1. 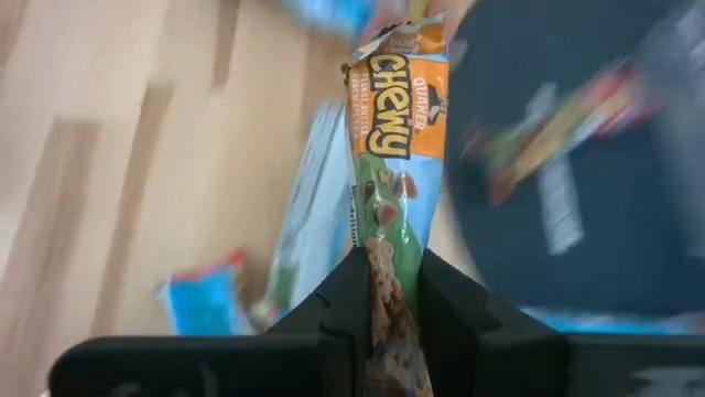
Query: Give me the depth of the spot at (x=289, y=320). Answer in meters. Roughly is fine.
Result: approximately 0.06 m
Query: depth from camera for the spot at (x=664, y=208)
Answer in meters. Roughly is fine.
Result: approximately 0.21 m
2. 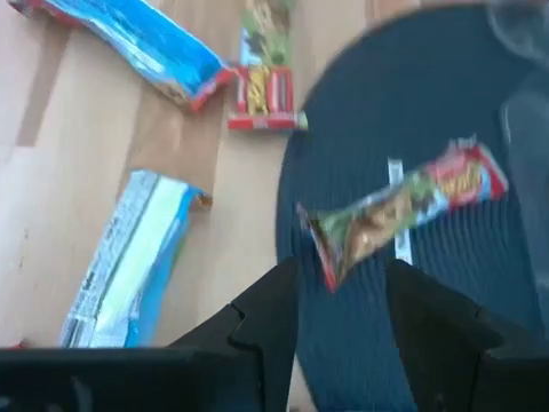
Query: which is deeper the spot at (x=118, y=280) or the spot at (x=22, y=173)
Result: the spot at (x=22, y=173)
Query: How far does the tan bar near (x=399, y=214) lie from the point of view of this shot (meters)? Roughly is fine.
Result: approximately 0.17 m
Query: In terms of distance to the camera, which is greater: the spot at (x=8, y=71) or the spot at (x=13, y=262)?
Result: the spot at (x=8, y=71)
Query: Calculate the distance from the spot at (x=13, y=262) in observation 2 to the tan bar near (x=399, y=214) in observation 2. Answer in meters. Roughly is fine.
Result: approximately 0.18 m
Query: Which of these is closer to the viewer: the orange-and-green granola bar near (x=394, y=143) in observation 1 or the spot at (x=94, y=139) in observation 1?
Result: the orange-and-green granola bar near (x=394, y=143) in observation 1
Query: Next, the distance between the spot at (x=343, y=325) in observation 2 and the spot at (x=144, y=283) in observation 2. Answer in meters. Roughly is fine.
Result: approximately 0.09 m
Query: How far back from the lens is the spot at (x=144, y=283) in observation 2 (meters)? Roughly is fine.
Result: approximately 0.16 m
